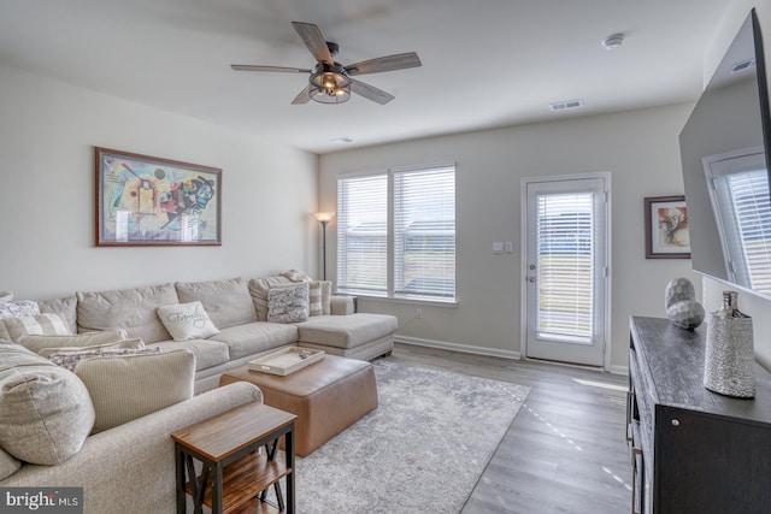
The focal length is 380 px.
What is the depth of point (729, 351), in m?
1.179
